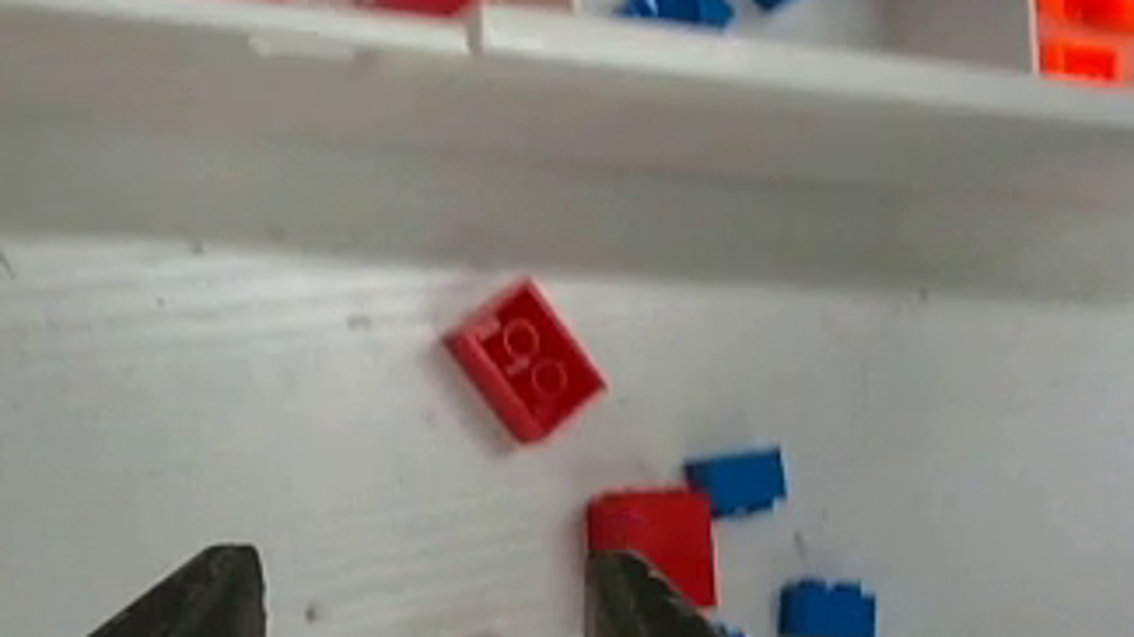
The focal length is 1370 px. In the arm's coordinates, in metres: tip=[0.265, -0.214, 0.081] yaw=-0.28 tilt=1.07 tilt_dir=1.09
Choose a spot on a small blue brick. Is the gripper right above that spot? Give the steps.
Small blue brick: at (831, 617)
Spot straight below the gripper: (294, 595)
Gap right in the picture ≈ 0.098 m
Gap up in the picture ≈ -0.004 m
Picture right, in the arm's axes = (cos(yaw), sin(yaw)) = (cos(-0.28), sin(-0.28)) = (0.961, -0.276)
Picture up, in the arm's axes = (-sin(yaw), cos(yaw)) = (0.276, 0.961)
Move = gap right * picture right + gap up * picture up = 0.098 * (0.961, -0.276) + (-0.004) * (0.276, 0.961) = (0.093, -0.031) m
Goal = tip + move = (0.265, -0.214) + (0.093, -0.031) = (0.358, -0.245) m
Distance to move = sqrt(0.093^2 + (-0.031)^2) = 0.098 m
Lined up (within 0.02 m)? 0.098 >= 0.02, so no
